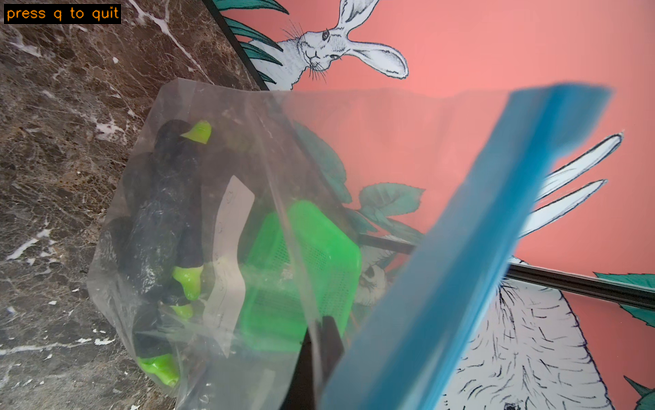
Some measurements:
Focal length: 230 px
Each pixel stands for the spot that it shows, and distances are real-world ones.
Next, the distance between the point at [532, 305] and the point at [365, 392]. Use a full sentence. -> distance from the point at [532, 305] to the point at [365, 392] is roughly 0.823 m
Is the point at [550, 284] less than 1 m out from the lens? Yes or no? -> yes
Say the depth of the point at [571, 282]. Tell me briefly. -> The point at [571, 282] sits 0.595 m from the camera.
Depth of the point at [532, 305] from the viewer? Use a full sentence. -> The estimated depth of the point at [532, 305] from the camera is 0.616 m.
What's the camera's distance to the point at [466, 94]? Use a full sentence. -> The z-distance from the camera to the point at [466, 94] is 0.371 m.
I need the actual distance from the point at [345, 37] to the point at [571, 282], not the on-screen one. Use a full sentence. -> The 3D distance between the point at [345, 37] and the point at [571, 282] comes to 0.789 m.
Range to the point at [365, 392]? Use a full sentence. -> Relative to the camera, the point at [365, 392] sits at a depth of 0.054 m.
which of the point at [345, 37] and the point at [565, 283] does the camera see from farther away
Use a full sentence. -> Given the point at [345, 37] and the point at [565, 283], the farther one from the lens is the point at [565, 283].
